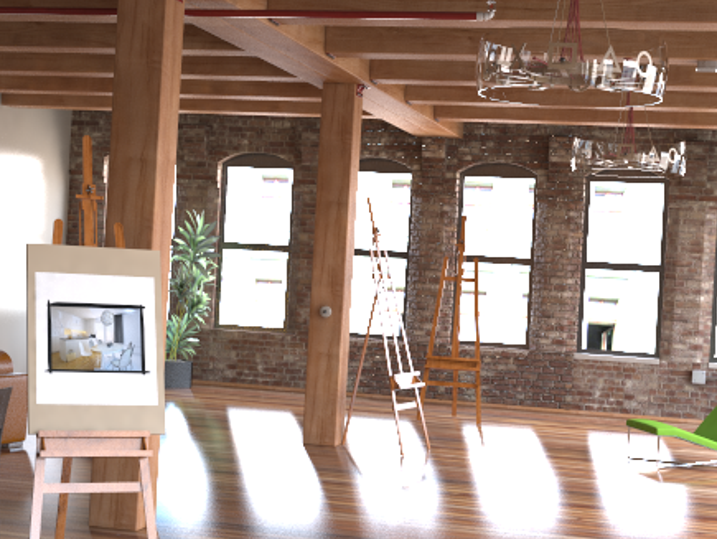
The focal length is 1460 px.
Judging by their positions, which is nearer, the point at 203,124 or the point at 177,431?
the point at 177,431

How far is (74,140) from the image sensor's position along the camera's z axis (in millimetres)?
18151

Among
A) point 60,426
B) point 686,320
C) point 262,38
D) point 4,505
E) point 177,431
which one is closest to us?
point 60,426

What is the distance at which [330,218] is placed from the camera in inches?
488

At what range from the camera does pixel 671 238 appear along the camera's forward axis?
54.2ft

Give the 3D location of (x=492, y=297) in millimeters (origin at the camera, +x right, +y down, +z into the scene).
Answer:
(1559, 327, 17098)

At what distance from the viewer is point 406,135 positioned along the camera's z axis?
56.3ft

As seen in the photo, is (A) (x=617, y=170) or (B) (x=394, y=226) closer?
(A) (x=617, y=170)

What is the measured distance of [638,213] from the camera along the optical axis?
16.7m

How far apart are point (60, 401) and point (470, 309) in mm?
10416

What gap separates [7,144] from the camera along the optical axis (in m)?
16.6

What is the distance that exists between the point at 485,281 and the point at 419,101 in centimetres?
388

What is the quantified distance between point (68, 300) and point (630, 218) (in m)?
10.6

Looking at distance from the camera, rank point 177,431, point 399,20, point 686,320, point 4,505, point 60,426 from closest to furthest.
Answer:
point 60,426 < point 4,505 < point 399,20 < point 177,431 < point 686,320

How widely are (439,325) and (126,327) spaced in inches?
392

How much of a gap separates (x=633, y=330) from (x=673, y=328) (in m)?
0.47

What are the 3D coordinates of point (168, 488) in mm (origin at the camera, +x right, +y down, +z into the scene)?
(-1255, 1451, 9647)

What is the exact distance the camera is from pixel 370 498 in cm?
973

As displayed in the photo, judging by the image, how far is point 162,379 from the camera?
7.39 metres

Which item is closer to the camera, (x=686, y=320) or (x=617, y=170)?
(x=617, y=170)

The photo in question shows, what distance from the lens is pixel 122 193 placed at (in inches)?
320

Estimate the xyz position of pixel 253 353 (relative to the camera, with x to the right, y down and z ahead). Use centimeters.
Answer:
(-127, 101, 1761)

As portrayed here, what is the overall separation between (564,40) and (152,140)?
2995 millimetres
